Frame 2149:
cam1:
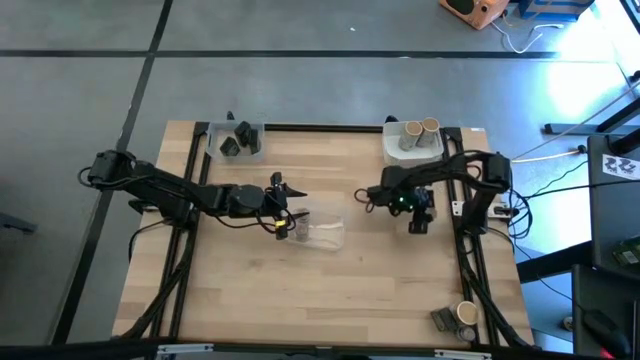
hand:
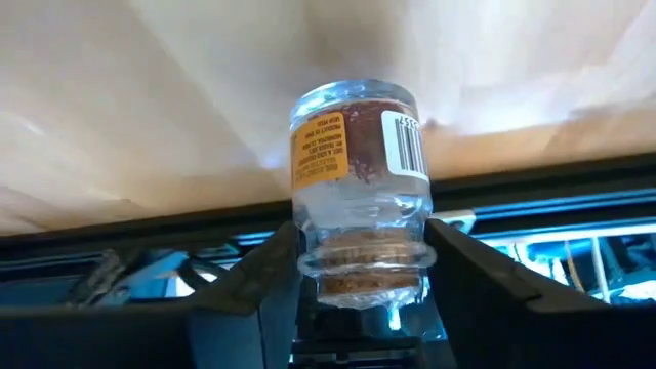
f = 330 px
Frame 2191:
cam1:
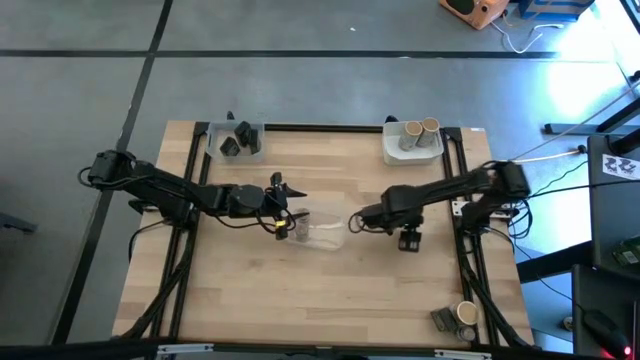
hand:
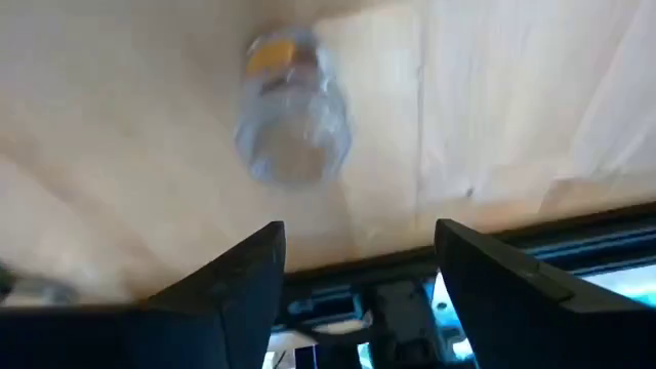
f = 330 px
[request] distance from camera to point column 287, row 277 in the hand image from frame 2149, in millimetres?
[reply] About 80 mm
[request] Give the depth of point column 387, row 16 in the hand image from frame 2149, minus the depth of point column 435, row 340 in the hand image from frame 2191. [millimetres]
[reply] -128 mm
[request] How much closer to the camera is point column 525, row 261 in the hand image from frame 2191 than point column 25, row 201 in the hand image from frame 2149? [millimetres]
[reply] 122 mm
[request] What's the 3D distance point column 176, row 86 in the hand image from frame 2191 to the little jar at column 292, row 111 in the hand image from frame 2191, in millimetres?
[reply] About 67 mm
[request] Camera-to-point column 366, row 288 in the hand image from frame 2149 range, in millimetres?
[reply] About 85 mm
